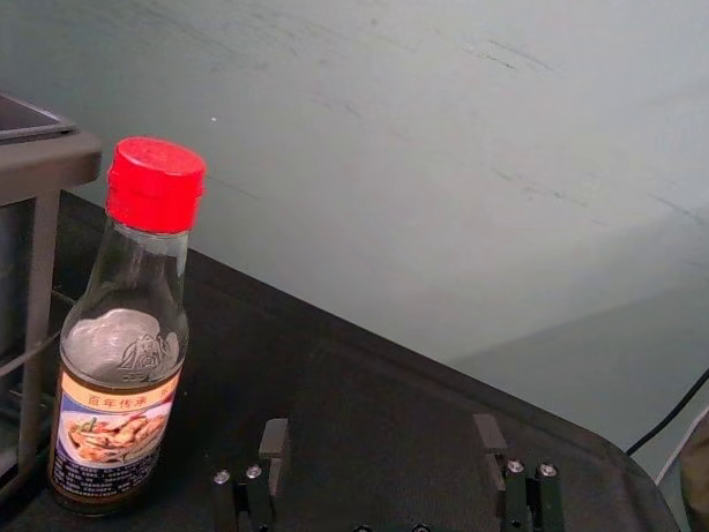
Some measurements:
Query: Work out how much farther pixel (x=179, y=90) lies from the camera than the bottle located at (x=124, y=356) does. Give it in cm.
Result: 50.7 centimeters farther.
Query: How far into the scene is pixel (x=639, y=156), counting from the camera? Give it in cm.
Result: 59.7 centimeters, roughly.
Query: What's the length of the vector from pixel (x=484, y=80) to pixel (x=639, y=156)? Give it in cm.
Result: Looks like 22.7 centimeters.
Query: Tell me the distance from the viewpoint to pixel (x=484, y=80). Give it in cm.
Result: Roughly 59.1 centimeters from the viewpoint.
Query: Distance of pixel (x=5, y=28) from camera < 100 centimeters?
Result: yep
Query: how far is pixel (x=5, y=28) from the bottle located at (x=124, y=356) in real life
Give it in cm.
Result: It's about 80.7 centimeters.
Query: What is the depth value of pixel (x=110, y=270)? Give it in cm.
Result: Depth: 16.8 centimeters.
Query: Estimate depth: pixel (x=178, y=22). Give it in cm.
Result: Roughly 63.9 centimeters from the viewpoint.
